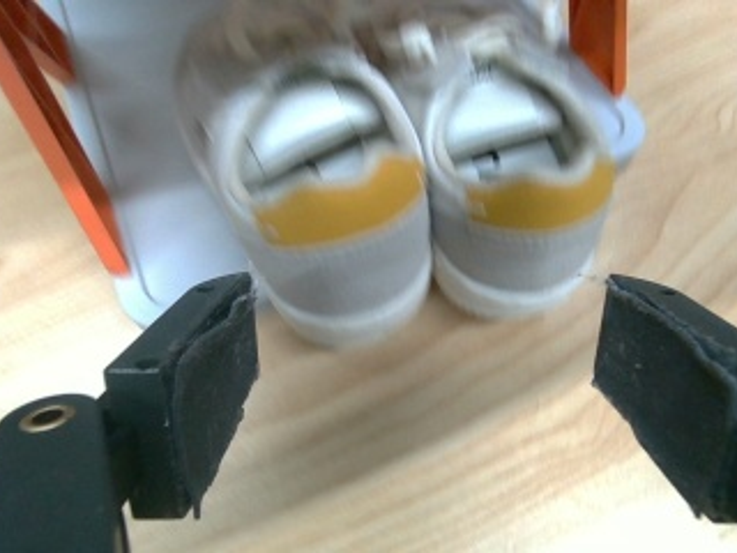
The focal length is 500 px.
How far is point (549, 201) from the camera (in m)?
0.143
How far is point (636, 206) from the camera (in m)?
0.225
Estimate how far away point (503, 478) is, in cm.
17.2
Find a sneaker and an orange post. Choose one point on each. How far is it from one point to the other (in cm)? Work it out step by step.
Sneaker: at (517, 157), depth ~ 15.8 cm
Orange post: at (19, 40), depth ~ 16.2 cm
Offset across the image ~ 16.6 cm
Depth offset = 16.2 - 15.8 = 0.4 cm
Straight-line distance = sqrt(offset across the image**2 + depth offset**2) = sqrt(16.6**2 + 0.4**2) = 16.6 cm
